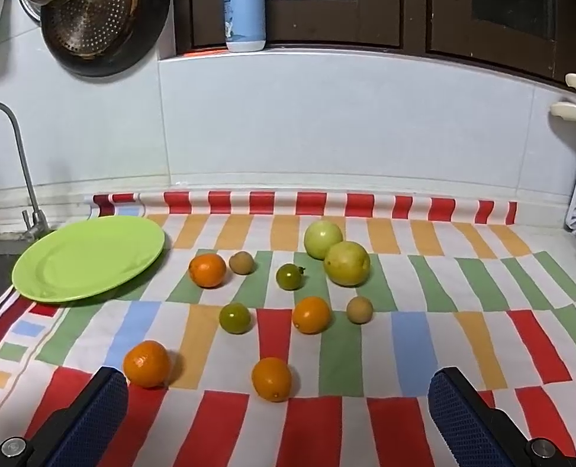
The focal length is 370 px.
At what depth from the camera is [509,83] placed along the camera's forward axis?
46.5 cm

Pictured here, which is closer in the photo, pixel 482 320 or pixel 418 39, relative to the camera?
pixel 482 320

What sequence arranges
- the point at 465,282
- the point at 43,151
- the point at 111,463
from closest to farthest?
the point at 111,463 → the point at 465,282 → the point at 43,151

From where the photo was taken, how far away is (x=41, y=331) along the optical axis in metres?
0.317

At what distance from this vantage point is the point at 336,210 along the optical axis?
557 millimetres

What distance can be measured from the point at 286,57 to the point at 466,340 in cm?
42.8

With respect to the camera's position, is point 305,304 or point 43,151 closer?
point 305,304

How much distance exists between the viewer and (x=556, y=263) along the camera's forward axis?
41.1 cm

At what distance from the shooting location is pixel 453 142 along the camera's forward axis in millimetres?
520

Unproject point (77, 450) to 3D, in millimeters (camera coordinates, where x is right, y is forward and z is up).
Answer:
(-51, 66, -52)

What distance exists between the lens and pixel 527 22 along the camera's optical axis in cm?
46.4

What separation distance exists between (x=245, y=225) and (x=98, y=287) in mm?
233

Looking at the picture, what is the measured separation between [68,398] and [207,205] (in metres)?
0.371

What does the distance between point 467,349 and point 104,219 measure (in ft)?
1.720

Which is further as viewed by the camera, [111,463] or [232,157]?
[232,157]

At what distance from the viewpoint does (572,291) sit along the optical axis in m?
0.359

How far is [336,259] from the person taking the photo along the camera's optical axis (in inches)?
15.19

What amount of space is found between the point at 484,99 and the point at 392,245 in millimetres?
280

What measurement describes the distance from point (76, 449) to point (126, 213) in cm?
56.1

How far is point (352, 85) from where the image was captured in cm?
49.2

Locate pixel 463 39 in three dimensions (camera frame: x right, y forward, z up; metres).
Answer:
(0.291, 0.497, 0.328)

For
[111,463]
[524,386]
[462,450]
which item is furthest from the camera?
[524,386]

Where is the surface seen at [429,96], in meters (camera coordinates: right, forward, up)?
(0.211, 0.490, 0.207)
